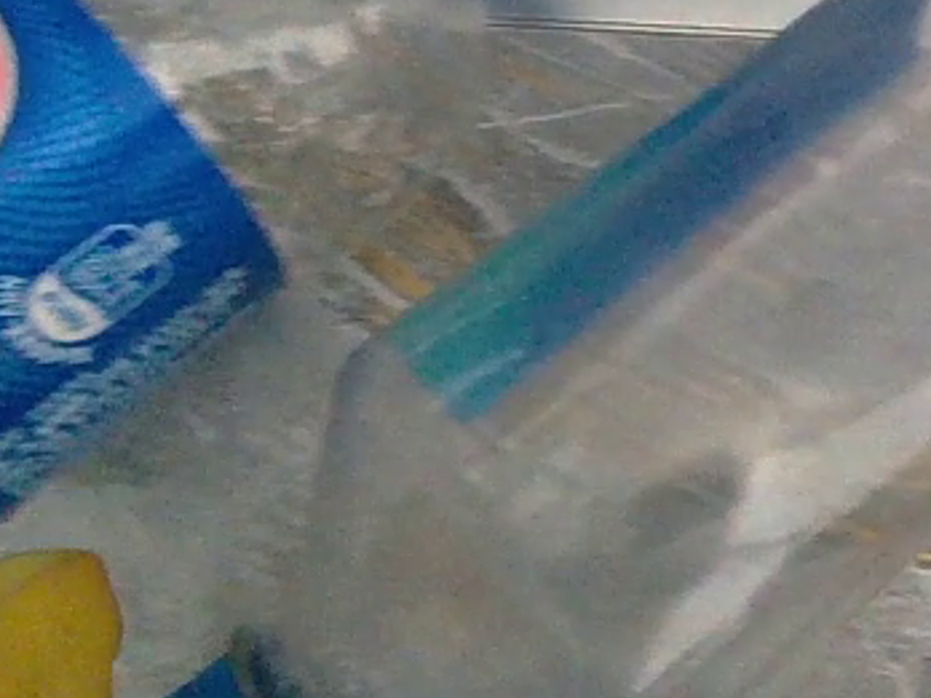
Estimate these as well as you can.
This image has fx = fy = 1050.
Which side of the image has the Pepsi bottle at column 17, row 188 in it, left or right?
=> Left
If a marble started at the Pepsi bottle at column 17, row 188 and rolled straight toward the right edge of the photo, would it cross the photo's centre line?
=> Yes
